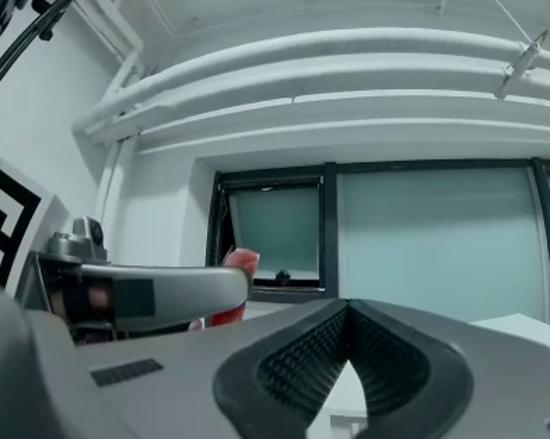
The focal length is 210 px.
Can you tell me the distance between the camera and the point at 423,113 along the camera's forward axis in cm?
95.7

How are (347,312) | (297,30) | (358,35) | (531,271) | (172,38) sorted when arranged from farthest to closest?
1. (172,38)
2. (297,30)
3. (531,271)
4. (358,35)
5. (347,312)

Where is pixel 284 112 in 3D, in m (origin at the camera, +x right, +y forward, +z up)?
(0.033, 1.242, 0.660)

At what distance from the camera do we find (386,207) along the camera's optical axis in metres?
1.27

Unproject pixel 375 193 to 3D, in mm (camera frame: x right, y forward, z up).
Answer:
(674, 1316, 173)

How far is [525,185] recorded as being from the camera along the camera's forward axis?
0.84m

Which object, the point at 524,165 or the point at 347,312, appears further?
the point at 524,165

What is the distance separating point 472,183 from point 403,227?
2.050 feet

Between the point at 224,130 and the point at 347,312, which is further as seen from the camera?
the point at 224,130

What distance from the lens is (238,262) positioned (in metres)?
0.15

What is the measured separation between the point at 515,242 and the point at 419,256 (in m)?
0.76

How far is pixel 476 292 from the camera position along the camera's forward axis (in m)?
0.95

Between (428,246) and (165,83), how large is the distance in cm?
184.5

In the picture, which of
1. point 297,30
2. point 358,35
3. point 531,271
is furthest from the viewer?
point 297,30

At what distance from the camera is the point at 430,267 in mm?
1104

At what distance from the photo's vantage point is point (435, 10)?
919 millimetres

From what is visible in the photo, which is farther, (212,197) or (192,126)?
(212,197)

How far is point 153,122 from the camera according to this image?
54.36 inches

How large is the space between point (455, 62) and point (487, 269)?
1320 millimetres

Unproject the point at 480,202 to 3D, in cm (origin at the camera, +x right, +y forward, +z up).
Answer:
(138.3, 100.1, 9.5)

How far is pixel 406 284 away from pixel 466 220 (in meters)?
0.62

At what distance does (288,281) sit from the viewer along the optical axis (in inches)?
63.80

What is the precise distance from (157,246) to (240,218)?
0.65 m
